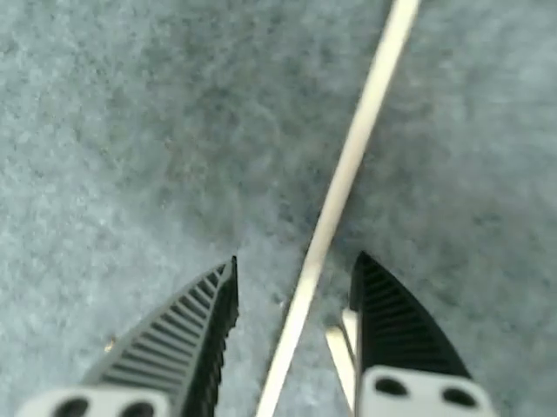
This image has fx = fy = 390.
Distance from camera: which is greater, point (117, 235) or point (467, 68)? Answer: point (117, 235)
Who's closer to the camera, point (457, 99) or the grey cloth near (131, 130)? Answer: point (457, 99)
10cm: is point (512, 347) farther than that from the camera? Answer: Yes.
